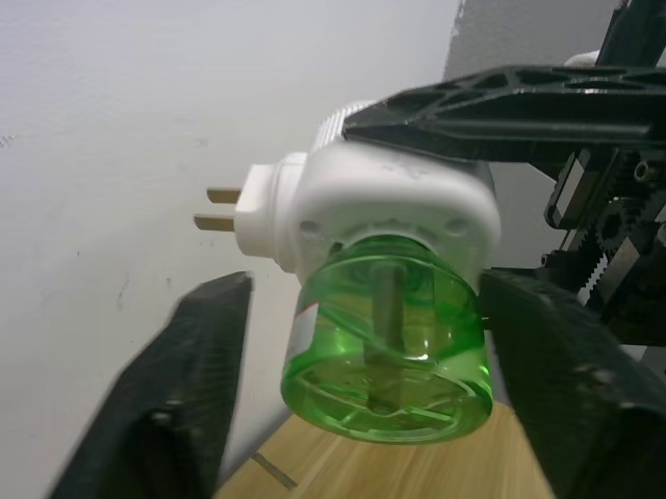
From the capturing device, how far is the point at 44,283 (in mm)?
169

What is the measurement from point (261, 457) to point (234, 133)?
260 mm

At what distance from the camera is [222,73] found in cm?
21.4

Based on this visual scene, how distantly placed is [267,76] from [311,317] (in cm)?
19.4

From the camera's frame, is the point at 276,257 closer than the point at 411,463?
Yes

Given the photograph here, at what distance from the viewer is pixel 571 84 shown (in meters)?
0.086

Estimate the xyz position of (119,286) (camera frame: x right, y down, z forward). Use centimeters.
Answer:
(-10.5, 1.8, 20.2)

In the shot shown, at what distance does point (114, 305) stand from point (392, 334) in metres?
0.170

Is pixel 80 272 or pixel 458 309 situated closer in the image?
pixel 458 309

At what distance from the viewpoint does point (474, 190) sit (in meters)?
0.089

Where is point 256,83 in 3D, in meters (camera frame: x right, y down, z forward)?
(-0.043, -0.095, 0.234)

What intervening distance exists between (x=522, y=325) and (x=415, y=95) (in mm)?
58

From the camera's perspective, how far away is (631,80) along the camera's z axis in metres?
0.086

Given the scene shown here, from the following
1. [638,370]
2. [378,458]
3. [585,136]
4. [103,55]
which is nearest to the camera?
[638,370]

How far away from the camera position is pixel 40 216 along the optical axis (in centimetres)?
16.3

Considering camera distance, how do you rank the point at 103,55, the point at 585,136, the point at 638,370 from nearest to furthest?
the point at 638,370, the point at 585,136, the point at 103,55

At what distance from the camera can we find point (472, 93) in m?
0.090

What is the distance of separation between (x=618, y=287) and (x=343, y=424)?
0.074 metres

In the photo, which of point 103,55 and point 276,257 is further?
point 103,55

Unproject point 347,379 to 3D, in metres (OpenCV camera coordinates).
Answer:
(0.003, 0.027, 0.083)

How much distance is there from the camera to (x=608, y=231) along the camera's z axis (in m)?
0.106

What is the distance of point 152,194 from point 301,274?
0.128 meters

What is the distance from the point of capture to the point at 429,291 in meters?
0.086
